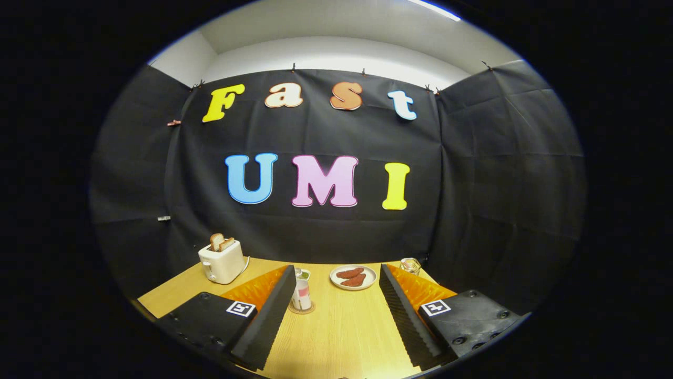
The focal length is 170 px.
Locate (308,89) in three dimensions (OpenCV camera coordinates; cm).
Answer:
(-19.5, -75.5, 85.6)

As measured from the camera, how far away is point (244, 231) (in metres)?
0.846

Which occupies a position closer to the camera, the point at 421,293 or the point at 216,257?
the point at 421,293

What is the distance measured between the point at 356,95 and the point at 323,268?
112.7cm

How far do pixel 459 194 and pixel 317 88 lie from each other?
1.148 m

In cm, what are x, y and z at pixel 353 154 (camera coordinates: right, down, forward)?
(7.0, -25.8, 90.3)

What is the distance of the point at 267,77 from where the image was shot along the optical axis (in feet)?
2.677

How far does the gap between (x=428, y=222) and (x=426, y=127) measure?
71.6 centimetres

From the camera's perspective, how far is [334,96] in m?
0.879

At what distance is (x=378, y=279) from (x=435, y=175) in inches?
31.08

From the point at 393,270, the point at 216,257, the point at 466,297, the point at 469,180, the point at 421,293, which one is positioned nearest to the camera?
the point at 466,297

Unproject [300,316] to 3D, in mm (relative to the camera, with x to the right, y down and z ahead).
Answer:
(-124, 421, 391)

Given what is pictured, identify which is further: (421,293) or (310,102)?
(310,102)

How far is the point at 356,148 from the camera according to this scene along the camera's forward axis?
0.905 metres

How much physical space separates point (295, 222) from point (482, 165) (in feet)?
3.628

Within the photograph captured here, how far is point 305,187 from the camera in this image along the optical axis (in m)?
0.875

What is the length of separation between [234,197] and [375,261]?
91.5 cm

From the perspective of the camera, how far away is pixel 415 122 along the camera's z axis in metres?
0.949

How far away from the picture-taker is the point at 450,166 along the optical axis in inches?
37.12

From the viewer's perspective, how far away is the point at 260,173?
847 mm

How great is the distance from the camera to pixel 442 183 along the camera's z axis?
0.975 metres

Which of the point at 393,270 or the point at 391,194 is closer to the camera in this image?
the point at 393,270

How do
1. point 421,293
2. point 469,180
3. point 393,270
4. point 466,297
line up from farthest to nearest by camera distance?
point 469,180 > point 393,270 > point 421,293 > point 466,297
